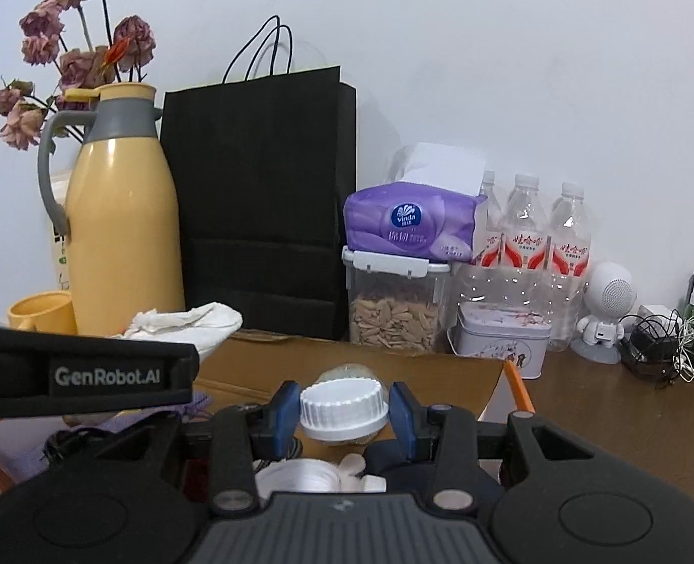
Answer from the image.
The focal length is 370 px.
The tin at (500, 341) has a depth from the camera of 38.0 cm.
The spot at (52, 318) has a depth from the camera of 32.5 cm.
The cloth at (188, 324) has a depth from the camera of 20.1 cm.
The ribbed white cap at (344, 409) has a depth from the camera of 13.1 cm.
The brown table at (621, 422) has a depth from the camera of 29.0 cm.
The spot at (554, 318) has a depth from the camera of 44.6 cm.
